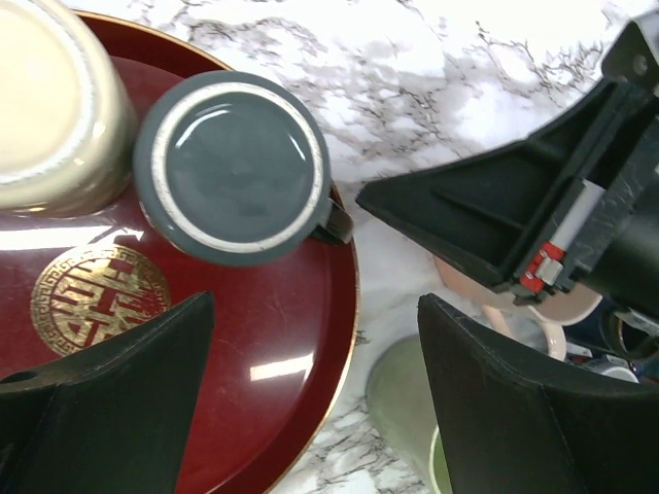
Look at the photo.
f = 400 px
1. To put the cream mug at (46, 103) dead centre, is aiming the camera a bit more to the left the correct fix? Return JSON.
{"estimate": "yes"}
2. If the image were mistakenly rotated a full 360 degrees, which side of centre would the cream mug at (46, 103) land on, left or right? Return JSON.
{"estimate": "left"}
